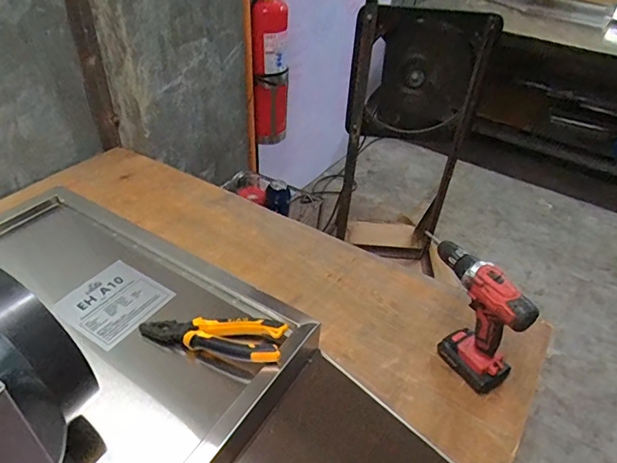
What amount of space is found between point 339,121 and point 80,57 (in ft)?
5.758

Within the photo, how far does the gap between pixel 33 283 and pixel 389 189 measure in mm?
2383

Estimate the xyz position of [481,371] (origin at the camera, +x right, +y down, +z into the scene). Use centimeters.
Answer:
(28.9, 23.3, 76.7)

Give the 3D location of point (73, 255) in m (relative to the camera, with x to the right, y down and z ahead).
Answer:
(-0.377, 0.038, 0.740)

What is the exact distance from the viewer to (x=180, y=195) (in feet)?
4.050

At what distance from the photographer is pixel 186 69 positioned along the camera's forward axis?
1.414 metres

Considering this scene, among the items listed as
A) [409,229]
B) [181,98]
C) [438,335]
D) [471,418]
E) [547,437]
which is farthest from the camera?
[409,229]

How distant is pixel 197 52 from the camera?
1430 millimetres

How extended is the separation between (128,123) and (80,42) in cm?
24.0

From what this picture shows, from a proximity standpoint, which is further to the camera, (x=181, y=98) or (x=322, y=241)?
(x=181, y=98)

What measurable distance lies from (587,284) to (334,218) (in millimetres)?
1237

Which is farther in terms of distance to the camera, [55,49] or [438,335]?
[55,49]

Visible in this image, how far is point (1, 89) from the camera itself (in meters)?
1.123

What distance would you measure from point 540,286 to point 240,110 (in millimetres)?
1600

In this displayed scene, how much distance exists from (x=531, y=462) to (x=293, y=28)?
233.7cm

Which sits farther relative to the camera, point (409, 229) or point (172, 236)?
point (409, 229)

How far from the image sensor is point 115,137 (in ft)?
4.618

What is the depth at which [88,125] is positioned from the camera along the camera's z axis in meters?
1.351

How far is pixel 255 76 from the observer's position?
181.0 cm

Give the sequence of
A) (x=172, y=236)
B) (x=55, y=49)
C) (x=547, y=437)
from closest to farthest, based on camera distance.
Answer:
(x=172, y=236)
(x=55, y=49)
(x=547, y=437)

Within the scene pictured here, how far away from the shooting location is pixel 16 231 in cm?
70.1

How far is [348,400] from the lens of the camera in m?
0.548

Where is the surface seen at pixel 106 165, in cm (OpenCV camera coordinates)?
(-58.0, -19.0, 131.9)
